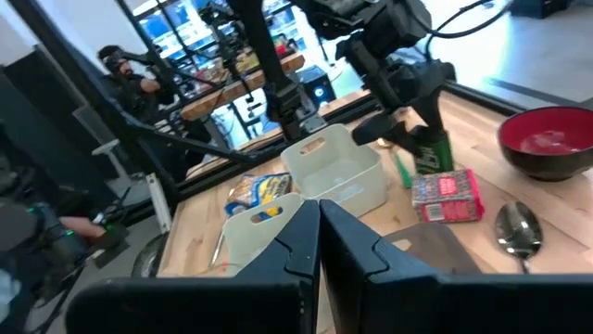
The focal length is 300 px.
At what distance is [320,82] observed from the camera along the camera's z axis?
2.45m

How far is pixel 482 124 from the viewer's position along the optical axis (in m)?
0.56

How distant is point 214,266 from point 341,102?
1.890 ft

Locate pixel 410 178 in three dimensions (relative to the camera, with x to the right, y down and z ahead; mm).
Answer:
(197, 22, 516)

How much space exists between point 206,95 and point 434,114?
1572mm

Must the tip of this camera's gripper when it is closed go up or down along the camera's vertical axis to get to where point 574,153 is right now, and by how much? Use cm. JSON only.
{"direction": "up", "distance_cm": 3.2}

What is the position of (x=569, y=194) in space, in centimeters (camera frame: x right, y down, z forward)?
(34.5, 3.6, 37.6)

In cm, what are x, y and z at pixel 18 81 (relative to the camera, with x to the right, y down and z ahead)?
(-268.1, -82.1, 291.4)

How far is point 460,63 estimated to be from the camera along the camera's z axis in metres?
2.88

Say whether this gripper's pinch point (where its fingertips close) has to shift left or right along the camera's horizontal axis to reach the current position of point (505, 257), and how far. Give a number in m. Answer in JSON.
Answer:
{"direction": "right", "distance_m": 0.233}

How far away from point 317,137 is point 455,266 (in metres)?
0.36

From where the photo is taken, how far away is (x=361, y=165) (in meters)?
0.58

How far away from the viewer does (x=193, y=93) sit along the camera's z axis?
193.4 centimetres

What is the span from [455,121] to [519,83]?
2.17 m

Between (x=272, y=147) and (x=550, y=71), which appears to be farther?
(x=550, y=71)

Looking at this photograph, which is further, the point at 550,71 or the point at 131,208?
the point at 550,71

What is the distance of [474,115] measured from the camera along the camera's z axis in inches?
23.16

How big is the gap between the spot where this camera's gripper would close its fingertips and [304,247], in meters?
0.04

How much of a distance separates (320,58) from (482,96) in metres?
3.43

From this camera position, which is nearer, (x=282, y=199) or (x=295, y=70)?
(x=282, y=199)

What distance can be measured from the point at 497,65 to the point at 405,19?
279.6 cm

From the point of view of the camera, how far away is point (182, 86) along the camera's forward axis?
6.747 feet

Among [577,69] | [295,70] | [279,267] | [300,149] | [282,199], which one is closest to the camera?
[279,267]

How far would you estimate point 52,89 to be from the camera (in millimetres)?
3084

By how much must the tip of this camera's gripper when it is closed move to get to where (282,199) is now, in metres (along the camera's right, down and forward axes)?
(-0.030, 0.034, 0.362)

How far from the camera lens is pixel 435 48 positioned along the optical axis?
3.45m

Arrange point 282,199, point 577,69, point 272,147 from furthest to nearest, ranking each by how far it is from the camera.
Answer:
point 577,69 > point 272,147 > point 282,199
